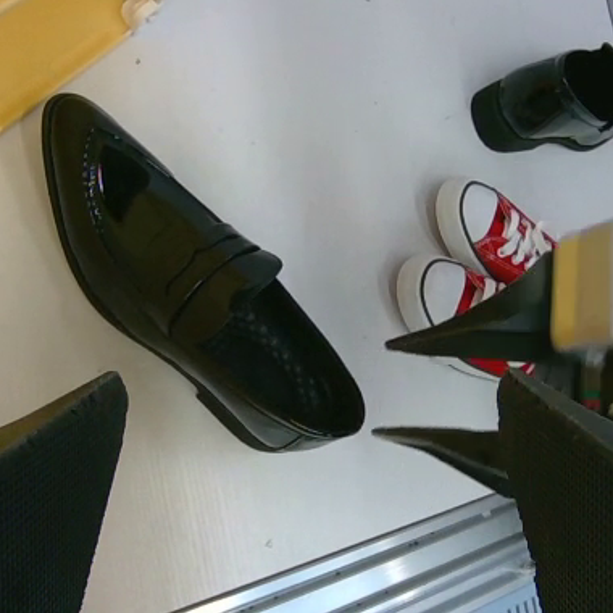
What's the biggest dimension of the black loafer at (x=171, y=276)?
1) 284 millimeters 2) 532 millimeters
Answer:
1
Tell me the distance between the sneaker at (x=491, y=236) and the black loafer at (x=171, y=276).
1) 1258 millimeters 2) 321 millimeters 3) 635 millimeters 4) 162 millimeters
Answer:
2
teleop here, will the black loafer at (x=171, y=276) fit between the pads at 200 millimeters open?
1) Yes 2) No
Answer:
1
